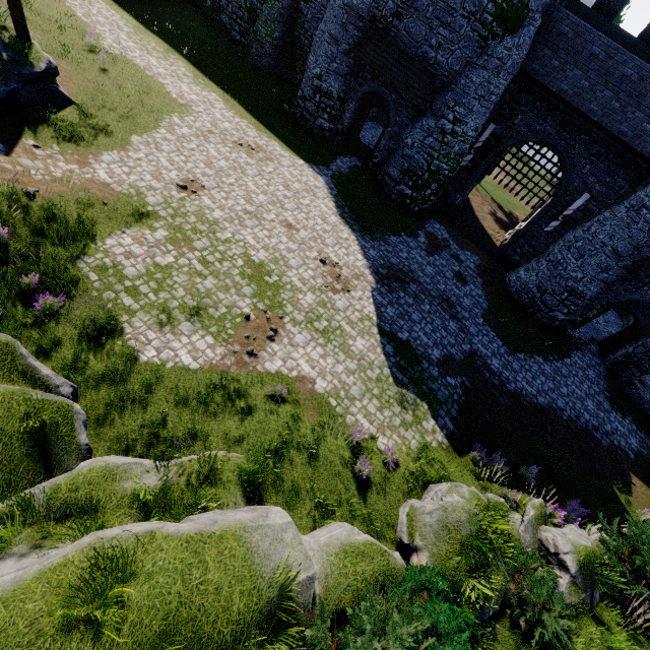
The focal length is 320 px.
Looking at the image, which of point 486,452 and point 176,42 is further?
point 176,42

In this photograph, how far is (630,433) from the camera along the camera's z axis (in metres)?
17.3

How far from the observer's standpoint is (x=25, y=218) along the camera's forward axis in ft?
33.6

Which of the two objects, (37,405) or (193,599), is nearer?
(193,599)

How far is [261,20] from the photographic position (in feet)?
77.5

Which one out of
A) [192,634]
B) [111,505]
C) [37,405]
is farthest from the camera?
[37,405]

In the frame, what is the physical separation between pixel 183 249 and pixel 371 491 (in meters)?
10.6

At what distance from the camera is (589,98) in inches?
674

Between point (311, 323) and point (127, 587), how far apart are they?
9354 millimetres

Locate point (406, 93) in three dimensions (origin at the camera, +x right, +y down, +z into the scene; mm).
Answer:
(4874, -13774, 19375)

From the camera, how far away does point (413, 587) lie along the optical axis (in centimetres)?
677

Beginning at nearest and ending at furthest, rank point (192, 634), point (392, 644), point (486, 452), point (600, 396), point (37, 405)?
point (192, 634) < point (392, 644) < point (37, 405) < point (486, 452) < point (600, 396)

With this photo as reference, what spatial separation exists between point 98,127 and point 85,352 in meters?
11.3

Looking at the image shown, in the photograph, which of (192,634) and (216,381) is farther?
(216,381)

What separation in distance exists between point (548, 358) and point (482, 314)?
4484 millimetres

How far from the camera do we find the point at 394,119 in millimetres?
20406

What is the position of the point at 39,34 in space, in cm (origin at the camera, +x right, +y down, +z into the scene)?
(-1438, -1463, 1634)

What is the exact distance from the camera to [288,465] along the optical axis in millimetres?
8984

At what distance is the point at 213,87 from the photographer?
20.4 metres

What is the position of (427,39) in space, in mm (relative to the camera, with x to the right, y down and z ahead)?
(5511, -15436, 17547)

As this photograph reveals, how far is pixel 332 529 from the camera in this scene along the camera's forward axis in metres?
7.53

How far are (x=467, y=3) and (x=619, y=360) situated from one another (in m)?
21.4

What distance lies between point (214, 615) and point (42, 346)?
8144mm
